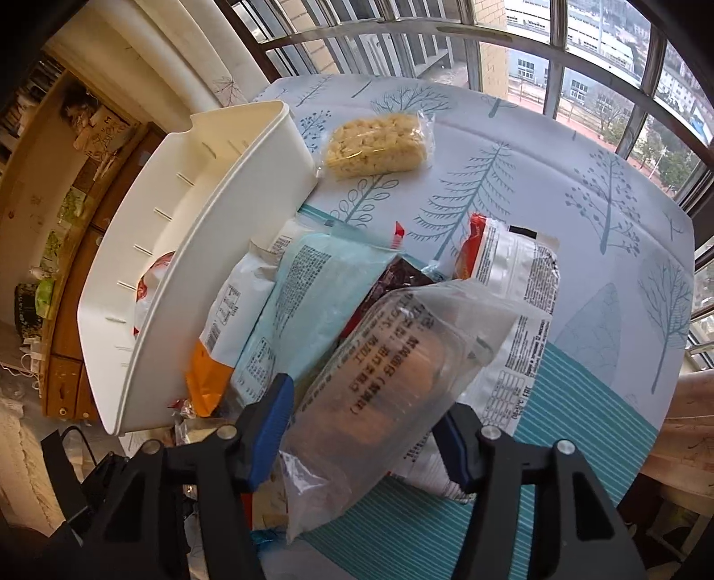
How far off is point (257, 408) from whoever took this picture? 0.089 m
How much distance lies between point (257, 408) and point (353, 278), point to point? 0.077 m
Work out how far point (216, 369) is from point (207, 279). 0.064 m
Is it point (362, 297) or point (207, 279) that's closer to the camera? point (362, 297)
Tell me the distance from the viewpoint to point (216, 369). 0.167 m
